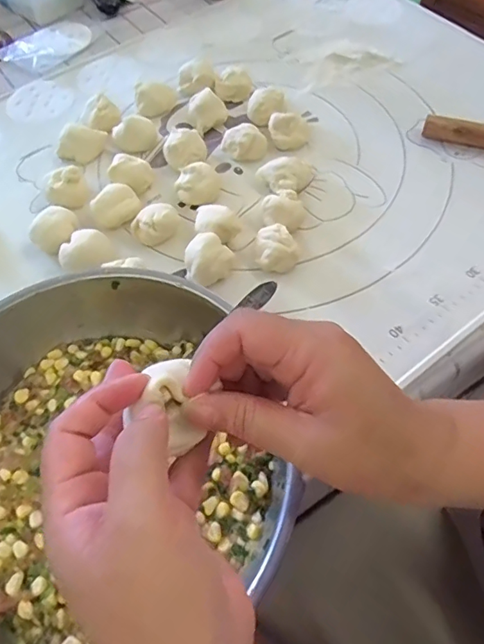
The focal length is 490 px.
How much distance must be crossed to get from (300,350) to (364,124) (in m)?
0.451

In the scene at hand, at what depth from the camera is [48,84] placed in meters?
0.628

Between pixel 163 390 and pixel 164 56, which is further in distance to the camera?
pixel 164 56

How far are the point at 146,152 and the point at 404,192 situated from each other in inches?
11.56

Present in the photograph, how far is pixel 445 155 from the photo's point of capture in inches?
21.14

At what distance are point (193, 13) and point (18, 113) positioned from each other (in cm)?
31.6

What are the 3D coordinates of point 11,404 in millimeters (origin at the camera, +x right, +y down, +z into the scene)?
(-181, 64, 385)

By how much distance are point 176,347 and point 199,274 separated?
8.0 cm

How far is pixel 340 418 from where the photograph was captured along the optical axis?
0.209 meters

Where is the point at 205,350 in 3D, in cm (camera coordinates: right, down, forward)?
(-1.7, 1.3, 22.6)

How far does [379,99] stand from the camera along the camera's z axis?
1.932 feet

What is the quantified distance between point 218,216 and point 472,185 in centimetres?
27.3

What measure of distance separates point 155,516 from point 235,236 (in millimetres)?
344

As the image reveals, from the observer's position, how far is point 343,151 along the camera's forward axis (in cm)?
54.6

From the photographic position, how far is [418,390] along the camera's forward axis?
1.336 feet

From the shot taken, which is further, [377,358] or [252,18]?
[252,18]

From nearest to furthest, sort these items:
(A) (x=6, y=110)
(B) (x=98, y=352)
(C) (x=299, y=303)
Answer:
(B) (x=98, y=352), (C) (x=299, y=303), (A) (x=6, y=110)

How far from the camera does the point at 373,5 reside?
706 millimetres

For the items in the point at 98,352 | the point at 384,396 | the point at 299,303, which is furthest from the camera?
the point at 299,303

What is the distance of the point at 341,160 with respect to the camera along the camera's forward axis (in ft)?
1.768

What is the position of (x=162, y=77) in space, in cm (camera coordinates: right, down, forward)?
(-10.7, -32.7, 63.0)

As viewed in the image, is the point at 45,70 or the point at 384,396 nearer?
the point at 384,396

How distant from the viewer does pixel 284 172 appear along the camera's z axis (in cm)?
49.9
